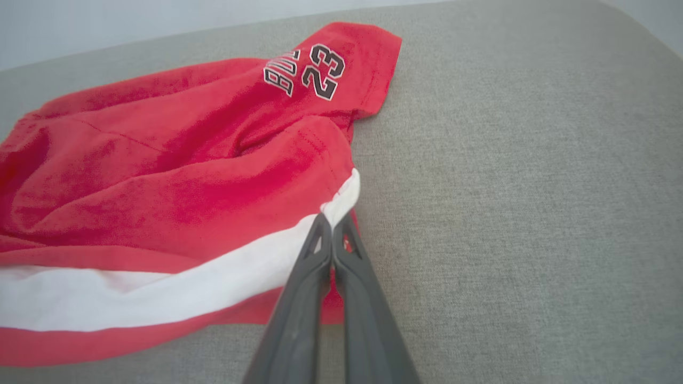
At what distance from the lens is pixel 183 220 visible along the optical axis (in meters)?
0.16

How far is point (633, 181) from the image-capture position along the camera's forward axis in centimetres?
17.0

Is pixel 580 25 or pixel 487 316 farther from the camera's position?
pixel 580 25

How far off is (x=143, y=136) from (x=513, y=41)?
0.34 m

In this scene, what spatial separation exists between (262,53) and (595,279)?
0.34 meters

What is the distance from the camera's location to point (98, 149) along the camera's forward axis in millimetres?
171

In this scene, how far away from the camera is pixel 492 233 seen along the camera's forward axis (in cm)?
16.1

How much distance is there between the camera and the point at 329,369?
134 millimetres

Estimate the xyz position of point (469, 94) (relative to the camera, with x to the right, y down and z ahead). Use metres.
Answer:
(0.105, -0.098, 0.215)

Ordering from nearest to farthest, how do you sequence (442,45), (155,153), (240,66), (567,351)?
1. (567,351)
2. (155,153)
3. (240,66)
4. (442,45)

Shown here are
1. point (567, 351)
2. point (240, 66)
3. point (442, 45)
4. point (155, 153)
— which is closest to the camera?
point (567, 351)

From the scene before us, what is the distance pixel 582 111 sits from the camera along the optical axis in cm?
20.1

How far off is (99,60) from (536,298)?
0.50m

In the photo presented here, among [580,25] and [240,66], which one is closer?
[240,66]

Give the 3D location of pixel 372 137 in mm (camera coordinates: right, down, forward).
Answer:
(23, -58, 200)

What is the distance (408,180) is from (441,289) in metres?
0.07

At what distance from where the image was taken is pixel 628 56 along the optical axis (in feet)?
0.79

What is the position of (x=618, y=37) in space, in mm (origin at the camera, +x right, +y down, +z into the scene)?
(294, -187, 259)

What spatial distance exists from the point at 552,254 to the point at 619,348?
0.06 metres

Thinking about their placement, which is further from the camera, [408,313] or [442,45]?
[442,45]

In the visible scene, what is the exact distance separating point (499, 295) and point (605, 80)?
0.754 ft

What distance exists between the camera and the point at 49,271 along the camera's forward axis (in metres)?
0.15

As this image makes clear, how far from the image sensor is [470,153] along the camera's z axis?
7.38 inches
